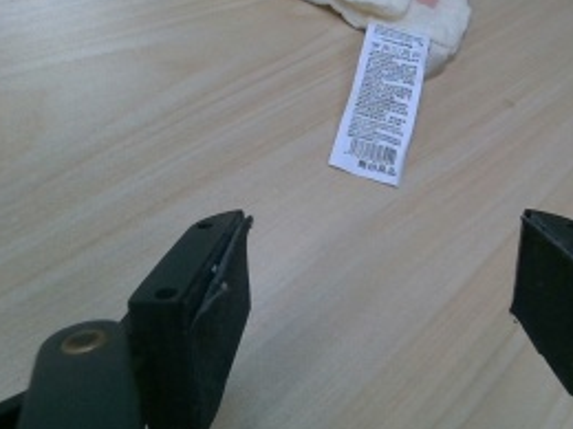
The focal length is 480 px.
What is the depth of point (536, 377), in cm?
15.8
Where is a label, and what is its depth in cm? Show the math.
Location: (377, 122)
Edges: (350, 94), (416, 113)
Size in the image = √((416 − 350)² + (113 − 94)²) = 69 px
Actual size ≈ 2.9 cm
Depth = focal length × actual size / size in the image = 480 × 2.9 / 69 = 20.2 cm
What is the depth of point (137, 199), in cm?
15.6
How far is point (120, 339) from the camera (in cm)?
6.5
